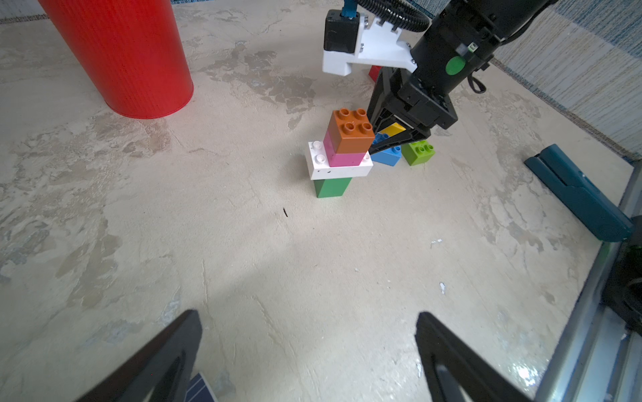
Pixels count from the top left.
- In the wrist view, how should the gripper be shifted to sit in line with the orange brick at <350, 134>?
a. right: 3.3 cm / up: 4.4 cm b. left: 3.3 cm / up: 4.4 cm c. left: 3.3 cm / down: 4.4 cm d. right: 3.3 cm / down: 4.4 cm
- a. right: 3.3 cm / up: 4.4 cm
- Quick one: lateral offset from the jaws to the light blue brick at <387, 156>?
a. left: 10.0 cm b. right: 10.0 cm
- b. right: 10.0 cm
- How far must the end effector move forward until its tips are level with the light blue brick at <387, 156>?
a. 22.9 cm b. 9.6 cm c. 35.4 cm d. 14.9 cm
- a. 22.9 cm
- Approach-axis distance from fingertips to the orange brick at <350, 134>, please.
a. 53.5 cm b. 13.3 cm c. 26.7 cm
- b. 13.3 cm
